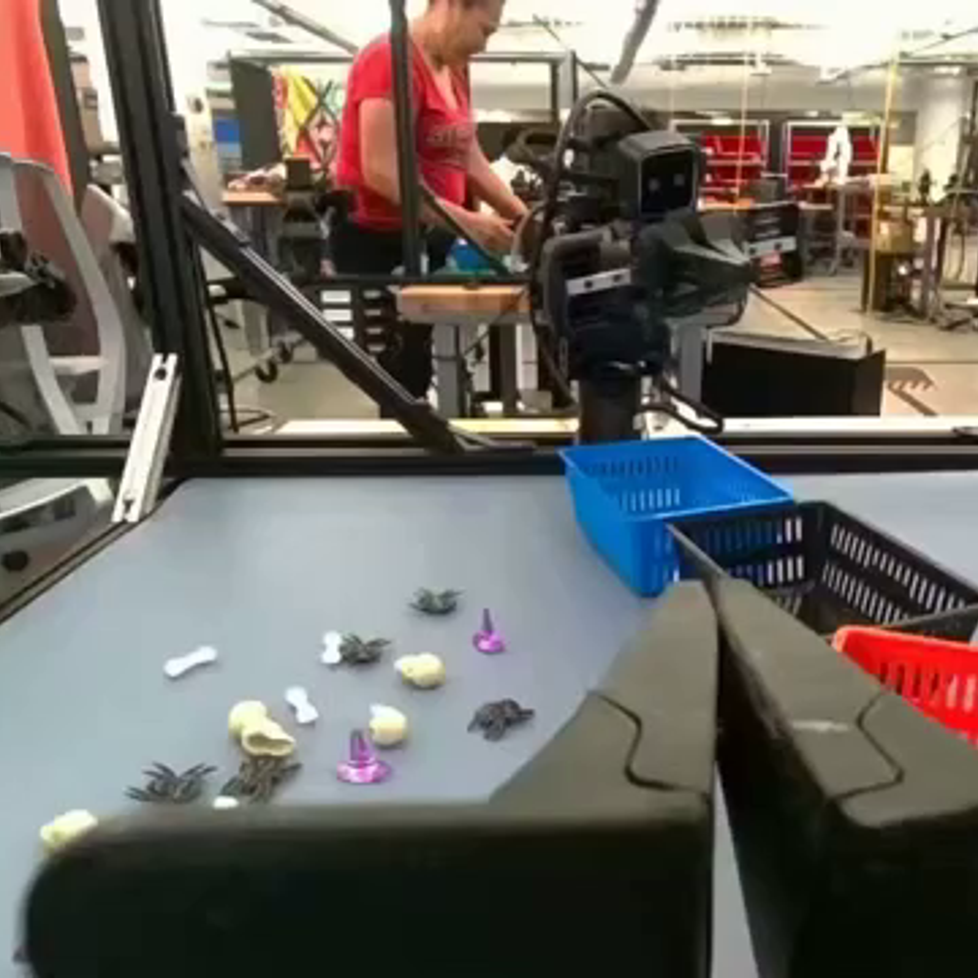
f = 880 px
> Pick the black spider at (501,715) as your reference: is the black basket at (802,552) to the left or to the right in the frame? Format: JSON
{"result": "right"}
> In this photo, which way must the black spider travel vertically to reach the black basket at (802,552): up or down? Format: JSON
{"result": "up"}
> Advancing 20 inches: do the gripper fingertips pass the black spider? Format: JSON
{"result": true}
